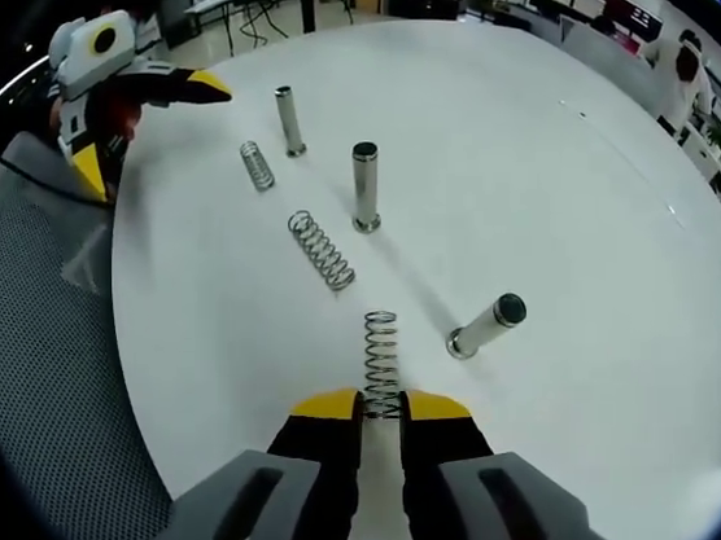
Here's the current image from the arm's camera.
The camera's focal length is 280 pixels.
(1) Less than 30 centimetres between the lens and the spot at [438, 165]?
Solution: Yep.
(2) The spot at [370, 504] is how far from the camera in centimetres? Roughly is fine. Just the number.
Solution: 9
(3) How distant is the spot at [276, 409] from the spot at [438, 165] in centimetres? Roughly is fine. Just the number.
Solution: 20
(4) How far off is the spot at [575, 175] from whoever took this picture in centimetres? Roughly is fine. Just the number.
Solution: 20
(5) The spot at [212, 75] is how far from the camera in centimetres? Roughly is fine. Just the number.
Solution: 18
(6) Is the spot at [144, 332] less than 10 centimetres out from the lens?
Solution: Nope.
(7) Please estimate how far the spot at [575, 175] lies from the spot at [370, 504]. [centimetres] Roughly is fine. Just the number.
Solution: 31
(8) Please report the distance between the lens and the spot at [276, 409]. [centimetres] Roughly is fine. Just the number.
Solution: 12
